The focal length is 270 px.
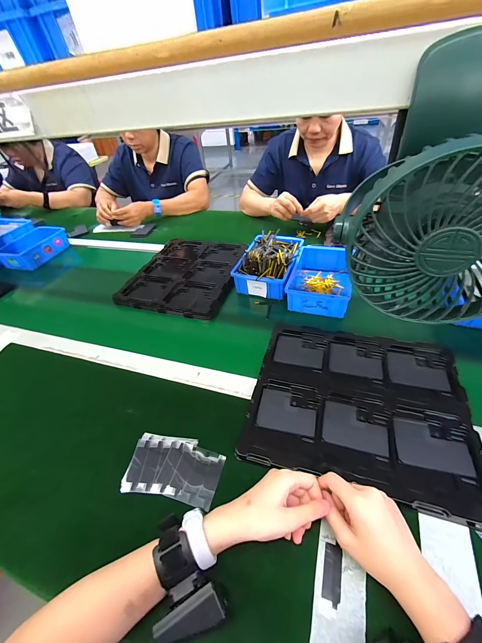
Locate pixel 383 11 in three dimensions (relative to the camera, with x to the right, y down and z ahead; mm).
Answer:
(90, -195, 169)

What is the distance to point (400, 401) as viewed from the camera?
1.405ft

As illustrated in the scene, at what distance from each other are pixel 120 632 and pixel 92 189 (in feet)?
5.539

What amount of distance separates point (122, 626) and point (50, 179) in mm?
1756

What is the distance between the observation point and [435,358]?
0.481 meters

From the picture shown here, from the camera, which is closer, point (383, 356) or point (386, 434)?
point (386, 434)

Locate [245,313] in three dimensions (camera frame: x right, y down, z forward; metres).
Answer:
(0.010, -0.021, 0.693)

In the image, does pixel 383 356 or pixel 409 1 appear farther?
pixel 383 356

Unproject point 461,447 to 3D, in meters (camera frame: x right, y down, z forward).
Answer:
(0.306, 0.175, 0.373)

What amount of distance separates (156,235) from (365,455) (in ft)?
3.095

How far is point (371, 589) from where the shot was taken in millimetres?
289

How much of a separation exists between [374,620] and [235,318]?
0.543 metres

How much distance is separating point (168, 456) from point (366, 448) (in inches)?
11.36

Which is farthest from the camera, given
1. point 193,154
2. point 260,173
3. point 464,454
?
point 193,154

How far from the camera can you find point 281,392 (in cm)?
45.9

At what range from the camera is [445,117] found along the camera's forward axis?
0.609 feet

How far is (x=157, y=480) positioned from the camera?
382 millimetres

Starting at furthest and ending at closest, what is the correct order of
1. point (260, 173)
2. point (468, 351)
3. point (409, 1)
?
point (260, 173) > point (468, 351) > point (409, 1)

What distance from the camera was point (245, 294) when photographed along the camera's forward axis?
694 mm

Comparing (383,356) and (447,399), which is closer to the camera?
(447,399)

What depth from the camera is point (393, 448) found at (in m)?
0.380

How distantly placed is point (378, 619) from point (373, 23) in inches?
19.95

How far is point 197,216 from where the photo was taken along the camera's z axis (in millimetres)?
1088
